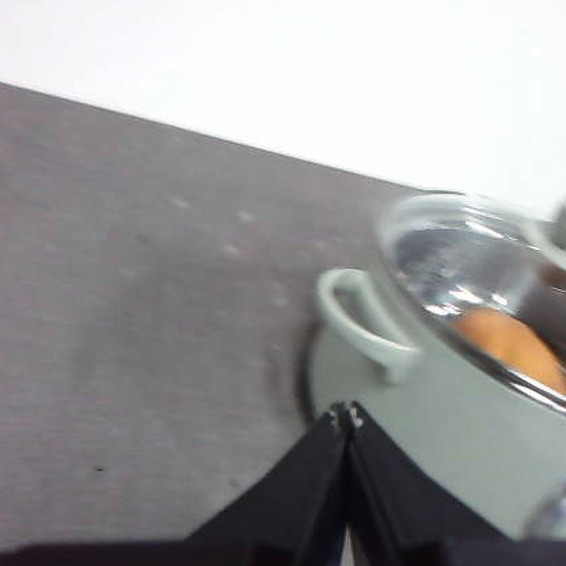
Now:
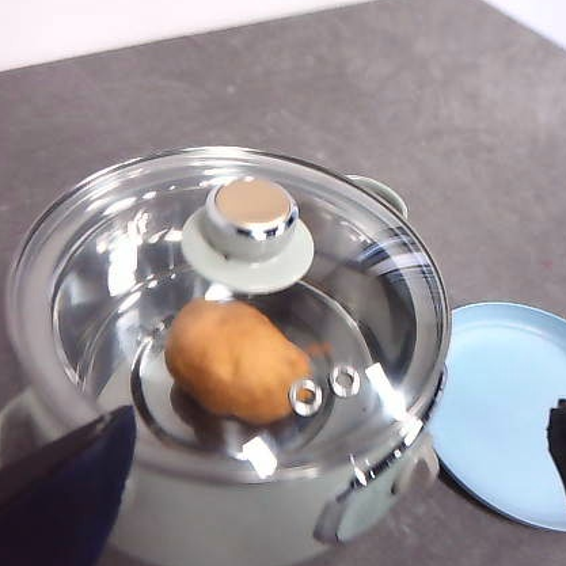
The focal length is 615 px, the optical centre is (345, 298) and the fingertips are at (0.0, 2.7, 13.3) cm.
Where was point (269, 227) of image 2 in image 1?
out of view
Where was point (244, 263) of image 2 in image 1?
out of view
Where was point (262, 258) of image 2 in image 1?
out of view
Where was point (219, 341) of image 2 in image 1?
[503, 333]
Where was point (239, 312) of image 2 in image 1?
[523, 327]
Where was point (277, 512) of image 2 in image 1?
[518, 445]
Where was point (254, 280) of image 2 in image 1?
out of view
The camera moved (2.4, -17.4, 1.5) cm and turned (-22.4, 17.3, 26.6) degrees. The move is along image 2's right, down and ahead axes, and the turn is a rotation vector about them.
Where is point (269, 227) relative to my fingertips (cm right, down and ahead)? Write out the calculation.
In image 1: out of view, so can't triangulate
Depth by eye ≈ 30.8 cm
Right of the camera = (x − centre x) × depth ÷ focal length = (269 − 345) × 30.8 ÷ 615 = -3.8 cm
Down from the camera = (y − centre y) × depth ÷ focal length = (227 − 298) × 30.8 ÷ 615 = -3.6 cm
Offset = (right, down, depth) − fingertips = (-3.8, -3.6, 30.8) − (0.0, 2.7, 13.3) = (-3.8, -6.3, 17.5) cm
Would the fingertips close on that exact spot? no
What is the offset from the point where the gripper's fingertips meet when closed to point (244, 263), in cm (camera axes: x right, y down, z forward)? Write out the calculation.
In image 1: out of view, so can't triangulate
Depth by eye ≈ 31.9 cm
Right of the camera = (x − centre x) × depth ÷ focal length = (244 − 345) × 31.9 ÷ 615 = -5.2 cm
Down from the camera = (y − centre y) × depth ÷ focal length = (263 − 298) × 31.9 ÷ 615 = -1.8 cm
Offset = (right, down, depth) − fingertips = (-5.2, -1.8, 31.9) − (0.0, 2.7, 13.3) = (-5.2, -4.5, 18.6) cm
Would the fingertips close on that exact spot? no
